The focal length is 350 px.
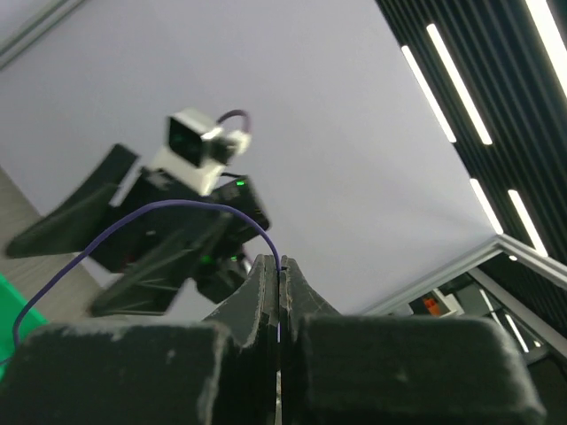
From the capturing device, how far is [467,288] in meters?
4.871

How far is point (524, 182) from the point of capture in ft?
10.121

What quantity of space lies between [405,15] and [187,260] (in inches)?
141.34

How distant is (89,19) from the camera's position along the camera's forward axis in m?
0.772

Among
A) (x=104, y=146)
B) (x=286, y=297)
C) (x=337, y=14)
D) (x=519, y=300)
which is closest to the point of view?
(x=286, y=297)

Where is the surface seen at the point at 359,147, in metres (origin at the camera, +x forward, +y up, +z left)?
(0.840, 0.162, -0.181)

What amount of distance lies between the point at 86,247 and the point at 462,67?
3423 millimetres

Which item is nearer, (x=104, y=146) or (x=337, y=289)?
(x=104, y=146)

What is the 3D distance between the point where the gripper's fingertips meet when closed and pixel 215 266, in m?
0.268

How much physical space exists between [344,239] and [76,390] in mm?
886

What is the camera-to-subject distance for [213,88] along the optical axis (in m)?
0.809

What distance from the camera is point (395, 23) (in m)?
3.326

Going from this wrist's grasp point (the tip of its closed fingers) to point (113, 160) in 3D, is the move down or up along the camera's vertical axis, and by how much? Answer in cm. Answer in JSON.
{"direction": "up", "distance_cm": 6.3}

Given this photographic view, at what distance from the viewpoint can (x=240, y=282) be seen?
428mm

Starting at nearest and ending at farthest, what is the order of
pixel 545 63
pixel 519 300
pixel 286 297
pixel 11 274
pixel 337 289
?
pixel 286 297, pixel 11 274, pixel 337 289, pixel 545 63, pixel 519 300

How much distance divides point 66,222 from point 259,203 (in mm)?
189

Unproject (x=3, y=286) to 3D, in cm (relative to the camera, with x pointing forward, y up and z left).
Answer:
(57.1, -12.0, 46.6)

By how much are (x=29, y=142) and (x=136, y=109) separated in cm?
27.9

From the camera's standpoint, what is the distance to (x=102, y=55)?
2.595 ft

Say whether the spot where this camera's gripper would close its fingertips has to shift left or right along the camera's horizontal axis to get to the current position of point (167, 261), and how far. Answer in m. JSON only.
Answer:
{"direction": "left", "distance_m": 0.082}

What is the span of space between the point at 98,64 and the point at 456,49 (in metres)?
2.977

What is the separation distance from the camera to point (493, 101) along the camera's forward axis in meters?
2.870

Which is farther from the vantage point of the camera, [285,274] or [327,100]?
[327,100]

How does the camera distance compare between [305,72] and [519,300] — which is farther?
[519,300]

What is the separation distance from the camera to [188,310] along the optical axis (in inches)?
37.74

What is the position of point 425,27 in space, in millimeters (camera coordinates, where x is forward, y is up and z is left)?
(2982, 1625, -1225)

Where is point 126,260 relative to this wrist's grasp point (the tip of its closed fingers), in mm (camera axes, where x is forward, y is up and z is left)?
(149, -22, 133)
